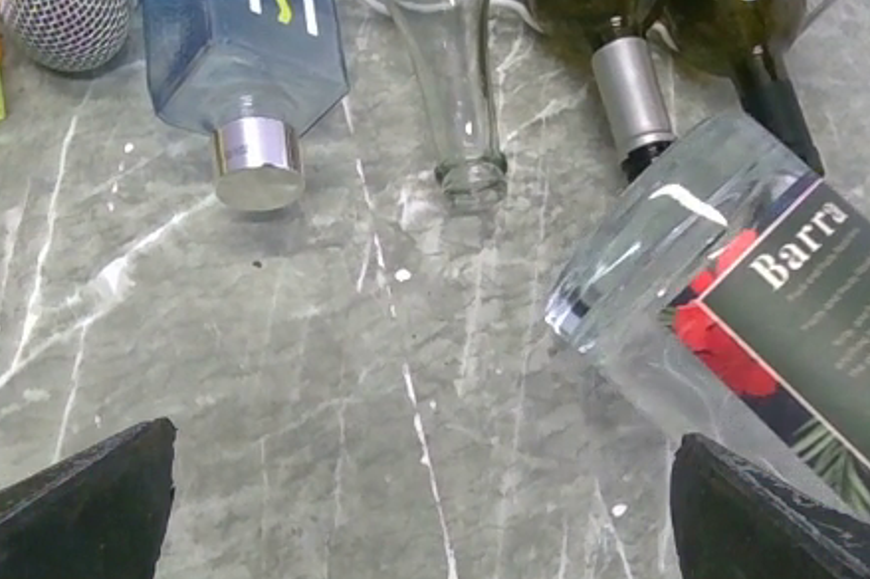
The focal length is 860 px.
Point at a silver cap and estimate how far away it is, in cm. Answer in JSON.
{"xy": [256, 141], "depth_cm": 31.7}
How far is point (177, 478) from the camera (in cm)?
31.9
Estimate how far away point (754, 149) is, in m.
0.253
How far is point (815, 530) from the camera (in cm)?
10.0
